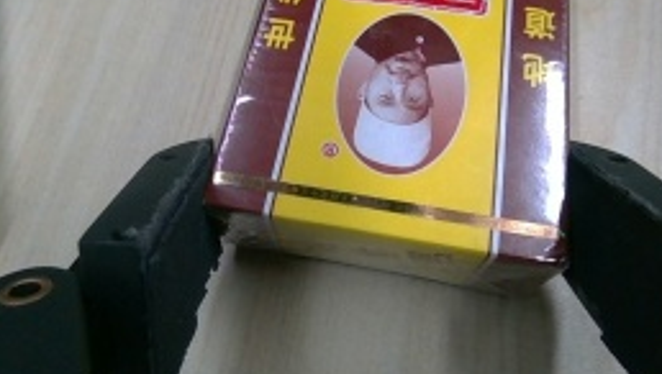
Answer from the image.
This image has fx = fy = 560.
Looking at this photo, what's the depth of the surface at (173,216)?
~7.2 cm.
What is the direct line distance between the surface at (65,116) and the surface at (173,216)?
~7.1 cm.
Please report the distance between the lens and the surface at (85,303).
~6.7 cm.
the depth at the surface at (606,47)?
~13.1 cm.
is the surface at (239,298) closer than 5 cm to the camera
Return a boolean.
False
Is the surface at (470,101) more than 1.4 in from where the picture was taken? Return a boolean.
True
